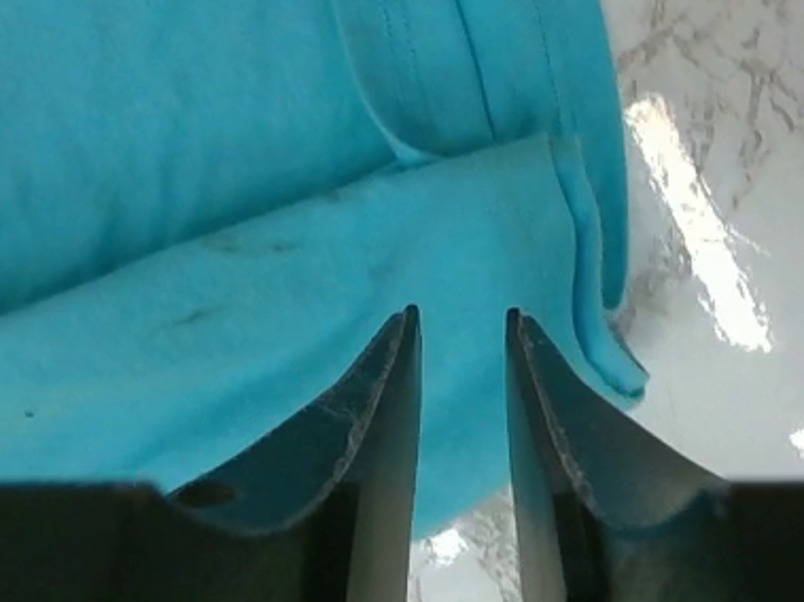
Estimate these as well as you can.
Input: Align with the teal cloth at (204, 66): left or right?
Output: From the hand's current position, the teal cloth at (204, 66) is to the left.
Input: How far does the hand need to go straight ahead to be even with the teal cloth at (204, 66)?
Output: Looking down the gripper's axis, the fingertips are behind the teal cloth at (204, 66) by 3.7 inches.
